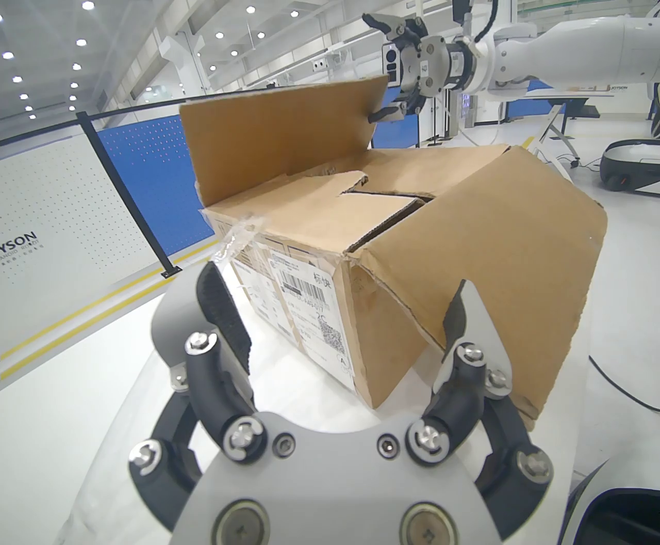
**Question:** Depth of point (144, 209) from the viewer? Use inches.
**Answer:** ~69.2 in

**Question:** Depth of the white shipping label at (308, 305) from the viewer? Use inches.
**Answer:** ~7.8 in

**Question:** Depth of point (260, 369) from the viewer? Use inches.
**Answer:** ~10.9 in

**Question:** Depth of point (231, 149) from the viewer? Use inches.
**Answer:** ~10.0 in

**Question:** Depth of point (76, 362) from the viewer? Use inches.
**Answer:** ~13.7 in

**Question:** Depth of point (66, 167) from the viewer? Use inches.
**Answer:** ~54.7 in

